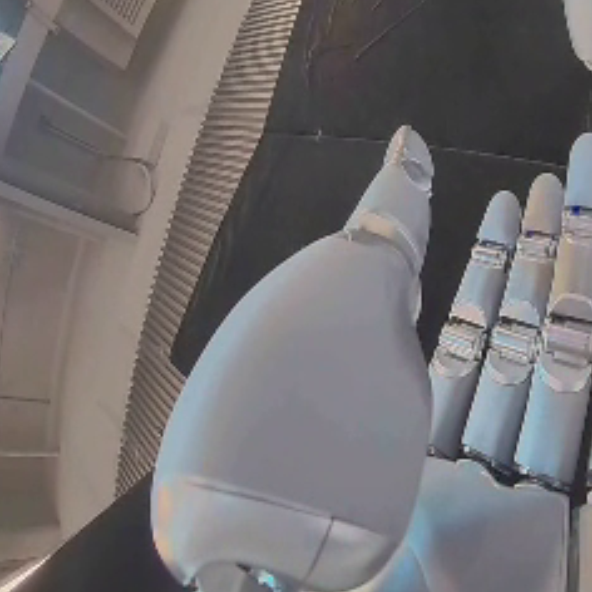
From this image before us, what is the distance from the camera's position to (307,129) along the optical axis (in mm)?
1005

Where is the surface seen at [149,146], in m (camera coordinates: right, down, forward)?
(-0.766, -0.575, 1.615)

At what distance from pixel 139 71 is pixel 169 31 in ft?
0.761

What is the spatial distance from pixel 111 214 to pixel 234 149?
896 millimetres

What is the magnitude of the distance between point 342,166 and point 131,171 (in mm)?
1281

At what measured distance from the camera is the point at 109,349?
1664mm

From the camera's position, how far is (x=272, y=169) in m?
1.077

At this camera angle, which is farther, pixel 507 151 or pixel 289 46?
pixel 289 46

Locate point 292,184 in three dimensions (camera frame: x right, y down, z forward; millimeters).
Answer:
(-17, -267, 1004)

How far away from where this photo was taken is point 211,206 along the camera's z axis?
1.281 meters

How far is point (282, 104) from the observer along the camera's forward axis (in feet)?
3.640

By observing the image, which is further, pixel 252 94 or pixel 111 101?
pixel 111 101

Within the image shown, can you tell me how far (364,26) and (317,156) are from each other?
1.269ft

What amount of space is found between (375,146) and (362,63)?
25.5 centimetres

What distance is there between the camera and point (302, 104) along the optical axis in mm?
1044

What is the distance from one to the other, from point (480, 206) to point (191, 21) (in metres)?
1.666

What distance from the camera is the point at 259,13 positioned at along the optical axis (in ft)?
4.458

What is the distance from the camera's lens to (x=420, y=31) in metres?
0.788

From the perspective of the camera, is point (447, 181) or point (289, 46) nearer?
point (447, 181)

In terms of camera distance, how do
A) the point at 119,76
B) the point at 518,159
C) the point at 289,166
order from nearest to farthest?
the point at 518,159 < the point at 289,166 < the point at 119,76

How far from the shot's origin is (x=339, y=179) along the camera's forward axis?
0.891 meters

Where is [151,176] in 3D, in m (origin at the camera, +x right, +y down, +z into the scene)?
(-0.725, -0.445, 1.594)

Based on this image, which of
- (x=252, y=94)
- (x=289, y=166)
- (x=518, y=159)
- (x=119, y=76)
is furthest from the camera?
(x=119, y=76)
